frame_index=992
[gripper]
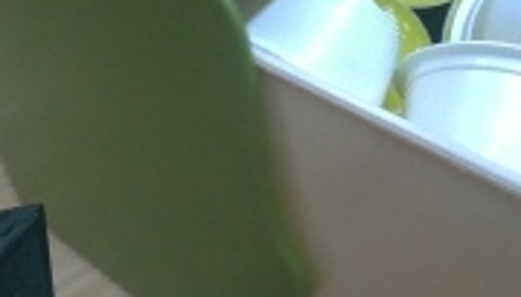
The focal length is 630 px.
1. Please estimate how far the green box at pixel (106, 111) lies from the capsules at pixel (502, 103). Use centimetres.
9.0 centimeters.
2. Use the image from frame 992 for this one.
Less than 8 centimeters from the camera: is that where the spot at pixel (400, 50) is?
No.
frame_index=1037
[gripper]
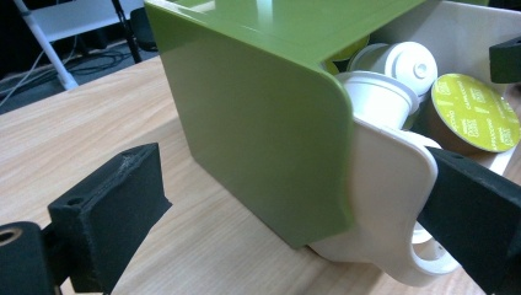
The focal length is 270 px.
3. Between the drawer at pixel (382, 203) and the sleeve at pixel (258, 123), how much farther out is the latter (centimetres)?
3.8 centimeters.
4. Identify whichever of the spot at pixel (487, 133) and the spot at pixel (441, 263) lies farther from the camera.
The spot at pixel (487, 133).
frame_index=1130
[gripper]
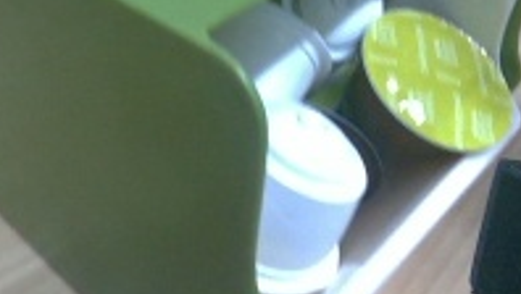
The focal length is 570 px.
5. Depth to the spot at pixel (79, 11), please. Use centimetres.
11.0 centimeters.
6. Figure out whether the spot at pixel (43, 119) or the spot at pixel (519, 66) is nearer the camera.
The spot at pixel (43, 119).
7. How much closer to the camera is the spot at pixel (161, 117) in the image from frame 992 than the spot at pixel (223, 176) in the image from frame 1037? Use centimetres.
6.7 centimeters.
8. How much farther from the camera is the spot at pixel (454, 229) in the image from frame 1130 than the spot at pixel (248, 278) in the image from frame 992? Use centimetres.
10.5 centimeters.
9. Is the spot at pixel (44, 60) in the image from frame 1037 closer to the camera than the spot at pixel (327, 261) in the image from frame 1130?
No.
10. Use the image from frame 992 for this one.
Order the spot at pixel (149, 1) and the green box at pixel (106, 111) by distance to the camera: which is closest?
The spot at pixel (149, 1).
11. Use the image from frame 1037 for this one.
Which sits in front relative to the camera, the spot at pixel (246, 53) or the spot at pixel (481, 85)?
The spot at pixel (246, 53).
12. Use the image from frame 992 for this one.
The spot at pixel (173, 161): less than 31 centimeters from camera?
Yes.
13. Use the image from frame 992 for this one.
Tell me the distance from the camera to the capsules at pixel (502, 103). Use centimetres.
14.1 centimeters.
